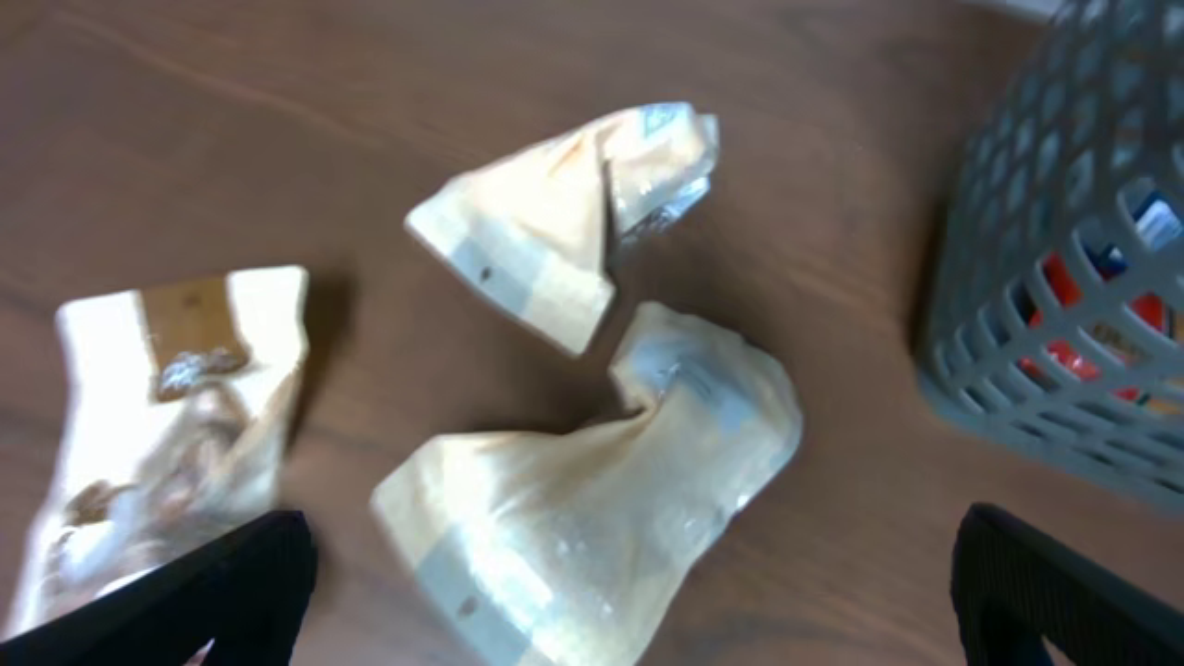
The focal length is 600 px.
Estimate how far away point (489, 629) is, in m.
0.284
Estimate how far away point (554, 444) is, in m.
0.283
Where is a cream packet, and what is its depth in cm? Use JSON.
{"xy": [552, 528], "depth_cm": 28.1}
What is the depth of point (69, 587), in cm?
29.2
